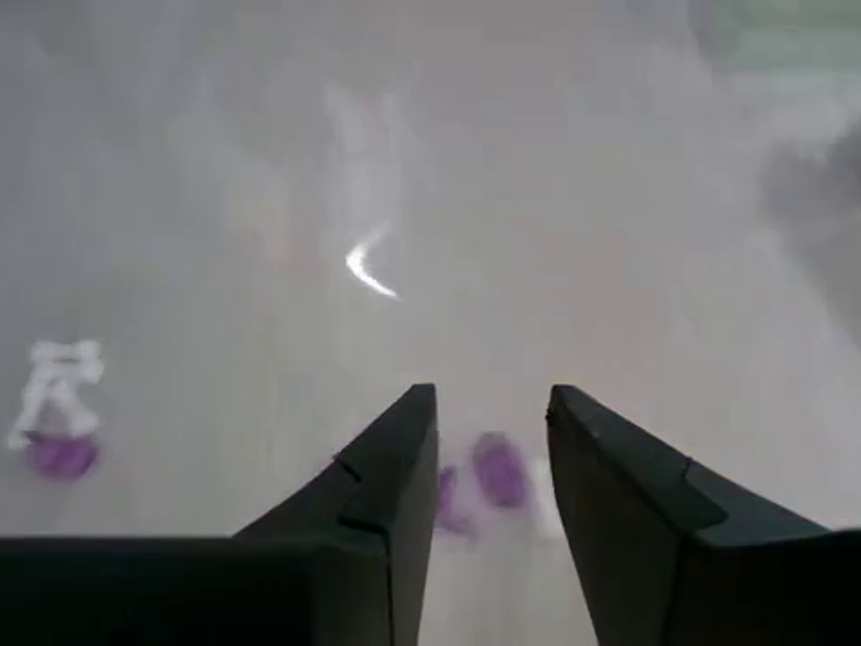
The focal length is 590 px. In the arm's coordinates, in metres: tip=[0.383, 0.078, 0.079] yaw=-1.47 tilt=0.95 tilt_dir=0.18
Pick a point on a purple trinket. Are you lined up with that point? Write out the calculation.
Purple trinket: at (490, 471)
Where the gripper would land if lowered vertically: (512, 526)
Offset right in the picture ≈ -0.005 m
Offset up in the picture ≈ 0.018 m
Picture right, in the arm's axes = (cos(yaw), sin(yaw)) = (cos(-1.47), sin(-1.47)) = (0.101, -0.995)
Picture up, in the arm's axes = (-sin(yaw), cos(yaw)) = (0.995, 0.101)
Move = offset right · picture right + offset up · picture up = -0.005 · (0.101, -0.995) + 0.018 · (0.995, 0.101) = (0.017, 0.007) m
Target = tip + move = (0.383, 0.078) + (0.017, 0.007) = (0.400, 0.085) m
Length of the move = √(0.017² + 0.007²) = 0.018 m
Lined up (within 0.02 m)? 0.018 < 0.02, so yes
